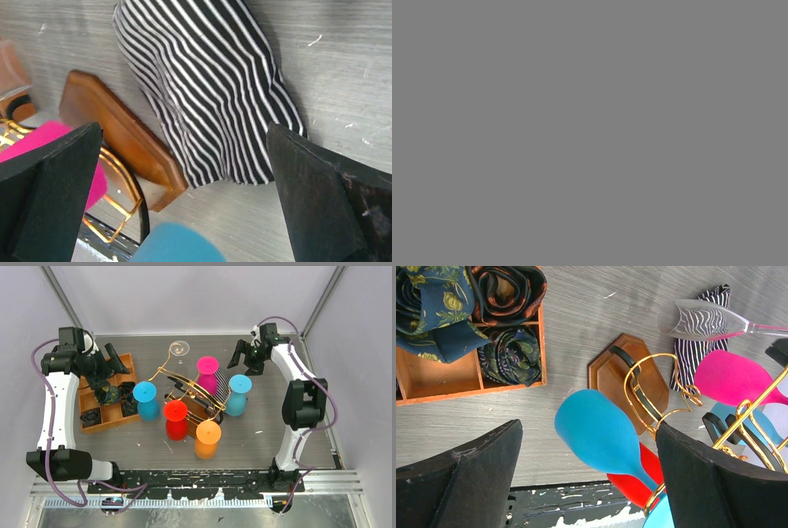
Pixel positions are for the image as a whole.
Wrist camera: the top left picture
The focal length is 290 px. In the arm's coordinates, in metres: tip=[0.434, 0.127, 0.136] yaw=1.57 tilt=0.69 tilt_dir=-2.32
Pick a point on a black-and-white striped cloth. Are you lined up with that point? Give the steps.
Black-and-white striped cloth: pixel (205, 98)
Spot straight below the gripper: (249, 72)
Gap right in the picture ~ -0.038 m
Gap up in the picture ~ -0.033 m
Picture right, in the arm's axes = (cos(yaw), sin(yaw)) = (cos(1.57), sin(1.57)) = (0.001, 1.000)
Picture up, in the arm's axes = (-sin(yaw), cos(yaw)) = (-1.000, 0.001)
Move = gap right * picture right + gap up * picture up = -0.038 * (0.001, 1.000) + (-0.033) * (-1.000, 0.001) = (0.033, -0.038) m
Target = tip + move = (0.434, 0.127) + (0.033, -0.038) = (0.467, 0.089) m
Length of the move = sqrt(0.033**2 + (-0.038)**2) = 0.050 m
Lined up (within 0.02 m)? 0.050 >= 0.02, so no
